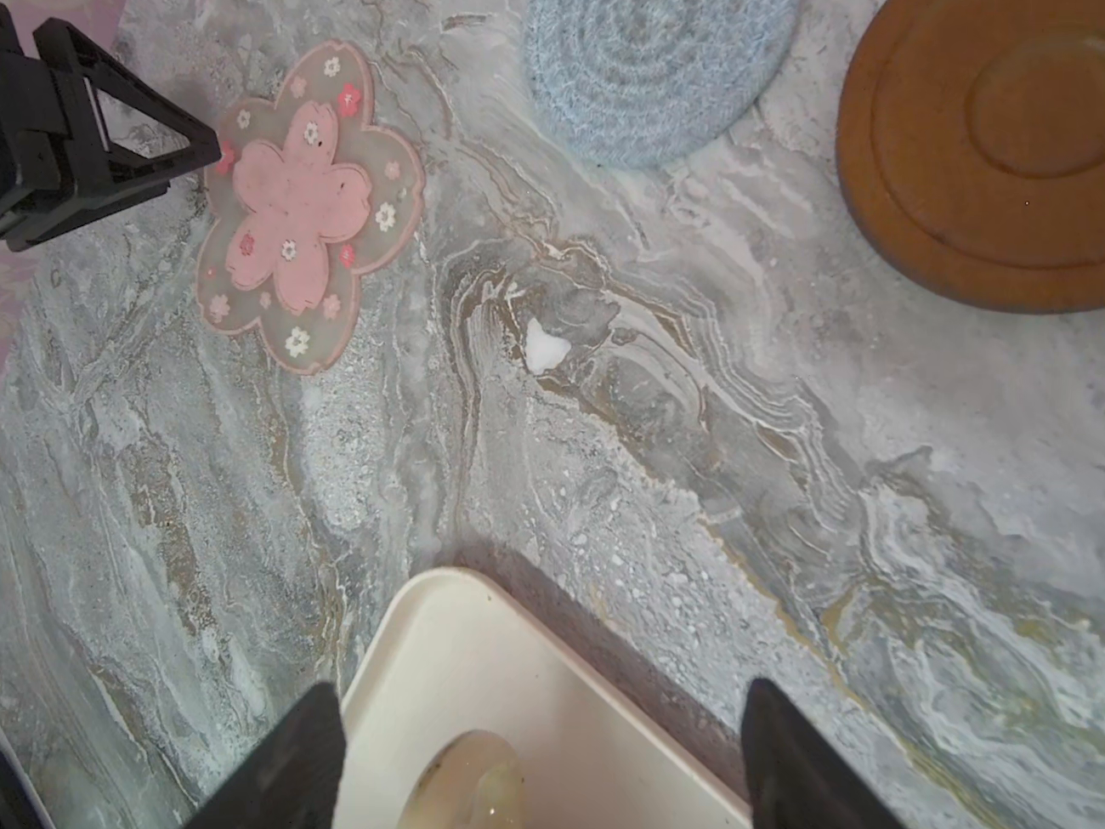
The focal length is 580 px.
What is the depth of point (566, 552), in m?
0.221
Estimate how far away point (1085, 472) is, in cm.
15.7
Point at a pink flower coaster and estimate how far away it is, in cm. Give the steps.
Location: (314, 181)
Opposite edges: (222, 333), (372, 85)
Size in pixels = √((372 - 222)² + (333 - 85)²) = 290 px
True size ≈ 14.6 cm
Depth = focal length × true size / size in pixels = 580 × 14.6 / 290 = 29.2 cm
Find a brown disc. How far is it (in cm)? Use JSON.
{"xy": [1096, 104], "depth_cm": 15.7}
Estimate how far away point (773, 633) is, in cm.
18.7
